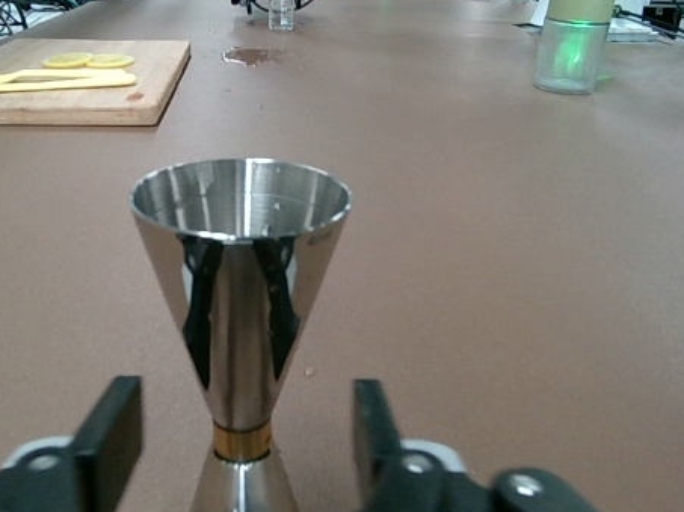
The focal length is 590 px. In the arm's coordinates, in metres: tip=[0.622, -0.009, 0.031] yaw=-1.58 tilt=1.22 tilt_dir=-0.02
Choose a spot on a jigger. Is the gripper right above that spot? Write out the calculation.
Jigger: at (242, 330)
Going straight down, the gripper lands at: (247, 404)
Gap right in the image ≈ 0.001 m
Gap up in the image ≈ -0.029 m (measured parallel to the ground, though from here the point appears above the landing spot)
Image right, in the arm's axes = (cos(yaw), sin(yaw)) = (cos(-1.58), sin(-1.58)) = (-0.009, -1.000)
Image up, in the arm's axes = (-sin(yaw), cos(yaw)) = (1.000, -0.009)
Move = gap right × image right + gap up × image up = 0.001 × (-0.009, -1.000) + (-0.029) × (1.000, -0.009) = (-0.029, -0.001) m
Target = tip + move = (0.622, -0.009) + (-0.029, -0.001) = (0.593, -0.010) m
Length of the move = √((-0.029)² + (-0.001)²) = 0.029 m
Lined up (within 0.02 m)? 0.029 ≥ 0.02, so no
